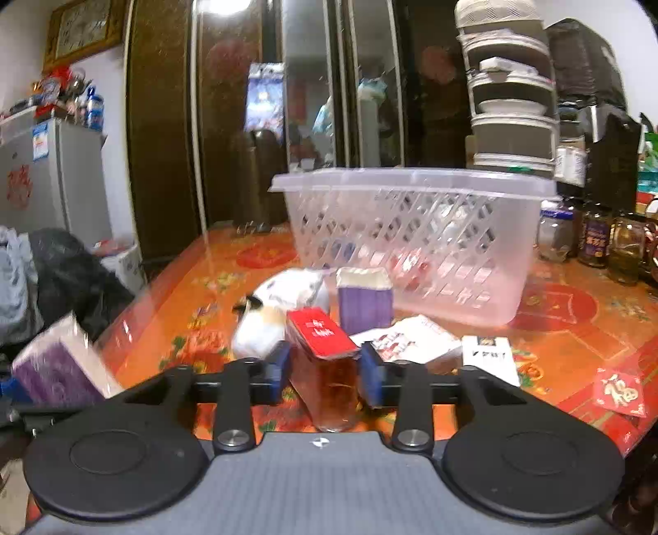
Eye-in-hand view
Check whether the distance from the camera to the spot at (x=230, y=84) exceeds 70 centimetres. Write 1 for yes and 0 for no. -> 1
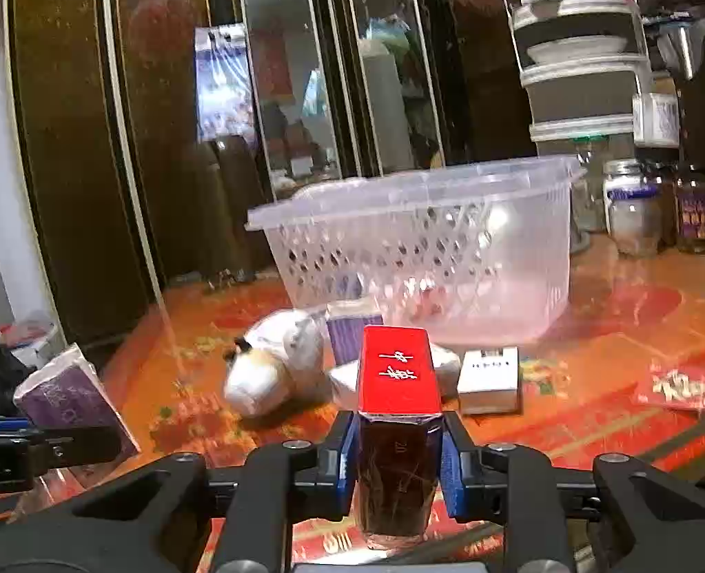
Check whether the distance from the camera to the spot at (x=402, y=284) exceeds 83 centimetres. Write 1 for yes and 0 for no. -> 0
